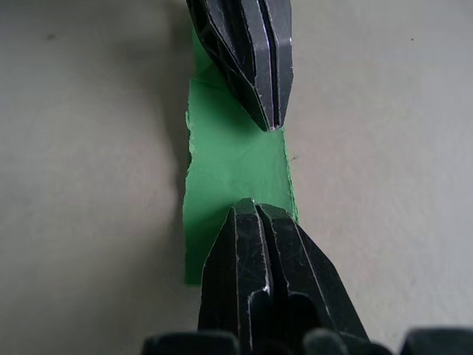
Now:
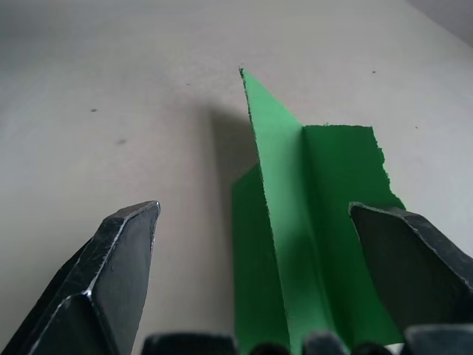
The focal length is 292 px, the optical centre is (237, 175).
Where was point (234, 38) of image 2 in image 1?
out of view
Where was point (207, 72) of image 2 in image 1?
out of view
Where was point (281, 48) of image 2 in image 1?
out of view
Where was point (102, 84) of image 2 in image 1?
out of view
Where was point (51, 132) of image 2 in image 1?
out of view
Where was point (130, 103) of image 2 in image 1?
out of view
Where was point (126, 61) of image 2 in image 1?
out of view
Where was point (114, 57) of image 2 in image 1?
out of view
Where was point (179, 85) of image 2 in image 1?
out of view
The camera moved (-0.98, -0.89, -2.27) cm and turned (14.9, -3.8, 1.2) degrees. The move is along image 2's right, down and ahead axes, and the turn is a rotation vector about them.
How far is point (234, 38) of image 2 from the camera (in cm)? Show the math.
Same point in image 1: out of view, so can't triangulate
Depth by eye ≈ 22.8 cm
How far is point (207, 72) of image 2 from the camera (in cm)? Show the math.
Same point in image 1: out of view, so can't triangulate
Depth by eye ≈ 20.0 cm
